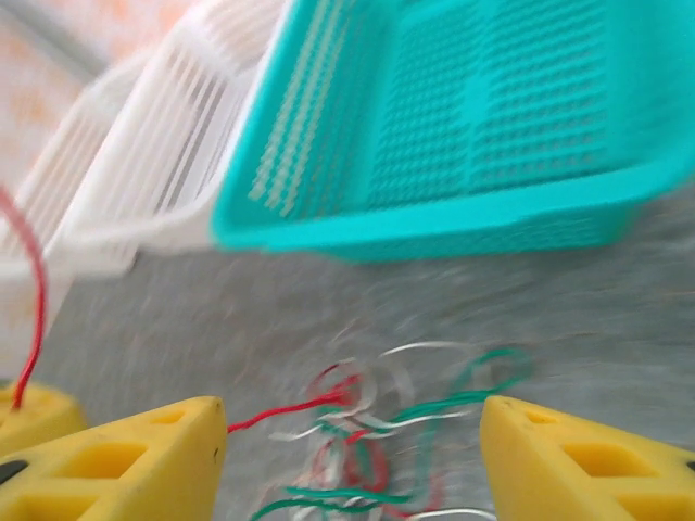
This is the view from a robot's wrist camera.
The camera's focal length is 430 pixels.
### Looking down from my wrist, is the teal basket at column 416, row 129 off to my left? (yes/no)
no

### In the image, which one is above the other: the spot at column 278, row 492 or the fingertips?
the fingertips

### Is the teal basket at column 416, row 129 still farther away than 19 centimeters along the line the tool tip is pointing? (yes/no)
yes

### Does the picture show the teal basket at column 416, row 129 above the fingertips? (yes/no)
yes

